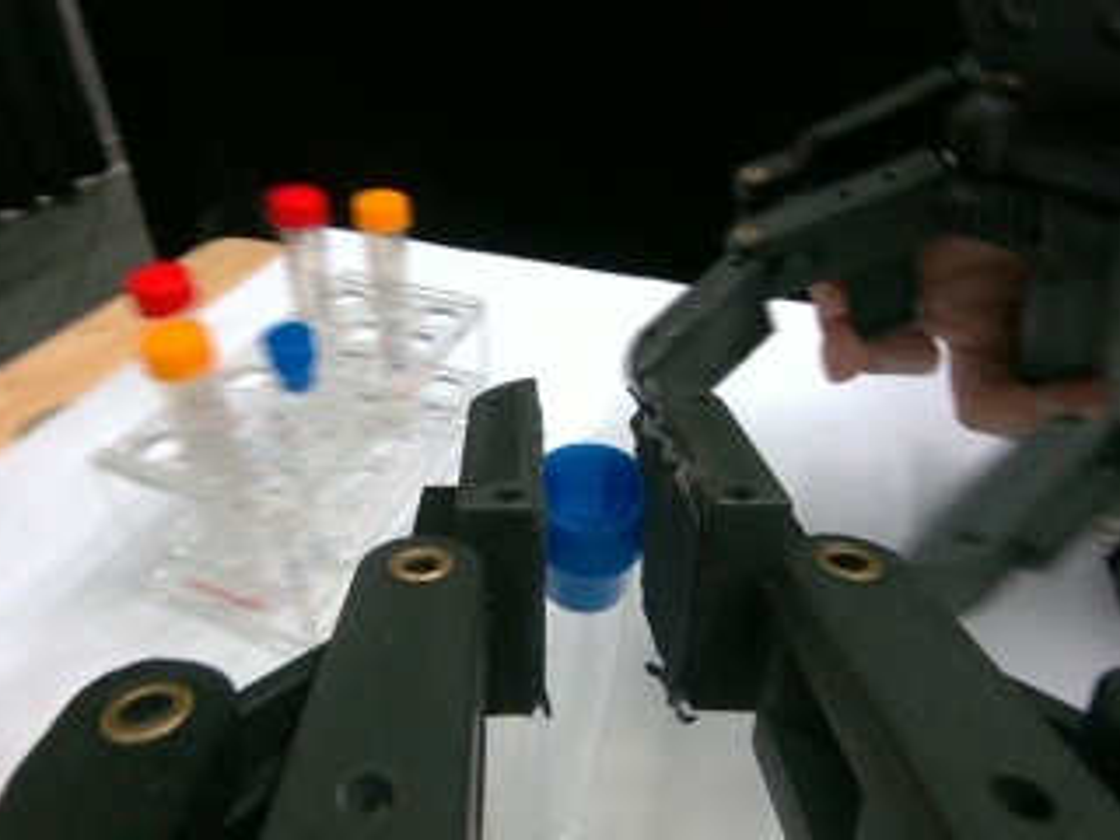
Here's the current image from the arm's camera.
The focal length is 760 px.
Q1. How wide is the orange cap near x=176, y=341 where the fingers would close on it? Roughly is fine. Answer in a sentence.
A1. Side to side, the width of the orange cap near x=176, y=341 is about 19 millimeters.

Q2. In terms of depth, which comes first from the camera: the blue cap near x=593, y=477 or the orange cap near x=176, y=341? Answer in a sentence.
A2. Between the blue cap near x=593, y=477 and the orange cap near x=176, y=341, the one that comes first in depth is the blue cap.

